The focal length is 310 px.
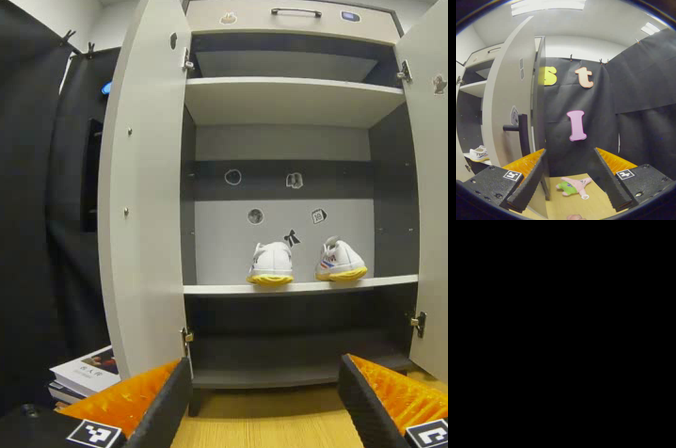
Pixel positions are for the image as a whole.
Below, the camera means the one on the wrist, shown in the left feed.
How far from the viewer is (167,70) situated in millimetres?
415

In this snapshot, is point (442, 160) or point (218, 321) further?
point (218, 321)

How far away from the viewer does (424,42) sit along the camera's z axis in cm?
36.1

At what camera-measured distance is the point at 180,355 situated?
1.447ft

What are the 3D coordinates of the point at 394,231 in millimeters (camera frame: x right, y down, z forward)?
(379, 20, 597)

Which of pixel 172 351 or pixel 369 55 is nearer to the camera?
pixel 172 351

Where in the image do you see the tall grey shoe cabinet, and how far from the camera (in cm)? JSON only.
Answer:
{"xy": [290, 101], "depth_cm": 60.1}

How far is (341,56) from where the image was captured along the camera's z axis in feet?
1.951

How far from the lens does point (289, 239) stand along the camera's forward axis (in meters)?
0.764

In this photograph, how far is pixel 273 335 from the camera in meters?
0.661

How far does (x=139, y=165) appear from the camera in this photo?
1.109 feet

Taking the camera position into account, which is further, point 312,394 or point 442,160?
point 312,394

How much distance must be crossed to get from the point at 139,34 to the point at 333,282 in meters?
0.506

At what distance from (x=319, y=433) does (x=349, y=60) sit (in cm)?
93.2

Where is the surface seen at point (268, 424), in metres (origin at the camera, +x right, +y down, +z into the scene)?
(0.065, 0.426, 0.443)

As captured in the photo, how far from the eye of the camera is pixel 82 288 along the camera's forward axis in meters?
0.923

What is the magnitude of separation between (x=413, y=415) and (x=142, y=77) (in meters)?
0.413

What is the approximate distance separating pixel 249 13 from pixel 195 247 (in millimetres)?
677
